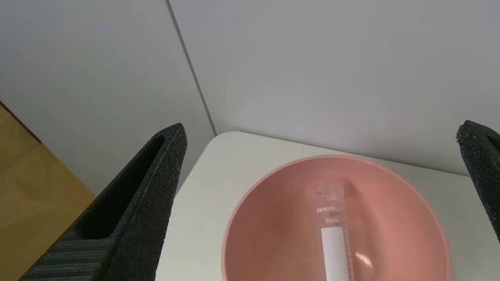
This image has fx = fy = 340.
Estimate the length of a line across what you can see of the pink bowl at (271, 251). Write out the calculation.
Actual size ≈ 14.8 cm
Edges: (223, 241), (445, 240)
Apparent size = √((445 - 223)² + (241 - 240)²) = 222 px
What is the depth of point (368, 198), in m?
0.287
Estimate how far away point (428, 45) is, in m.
0.253
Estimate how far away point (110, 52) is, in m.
0.369
